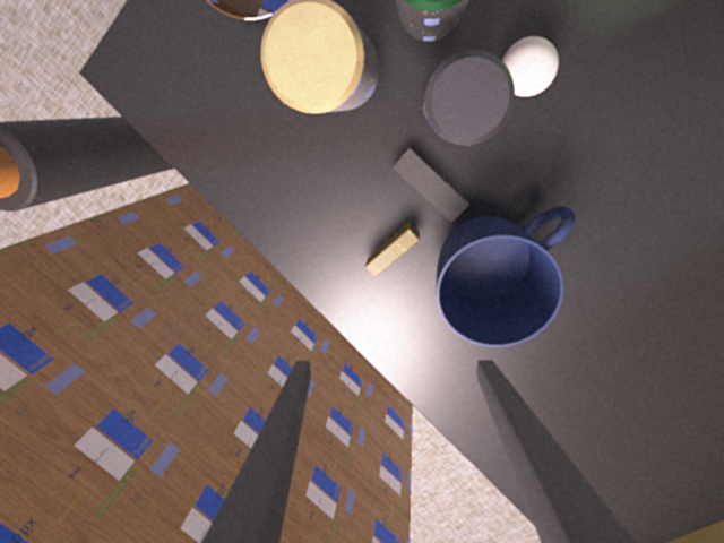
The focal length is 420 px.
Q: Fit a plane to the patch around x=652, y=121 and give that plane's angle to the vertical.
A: 90 deg
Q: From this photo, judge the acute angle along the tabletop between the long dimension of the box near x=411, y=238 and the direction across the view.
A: 44 deg
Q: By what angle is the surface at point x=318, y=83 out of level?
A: 0 deg
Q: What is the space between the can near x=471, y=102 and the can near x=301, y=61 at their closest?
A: 4 cm
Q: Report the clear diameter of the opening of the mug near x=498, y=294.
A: 10 cm
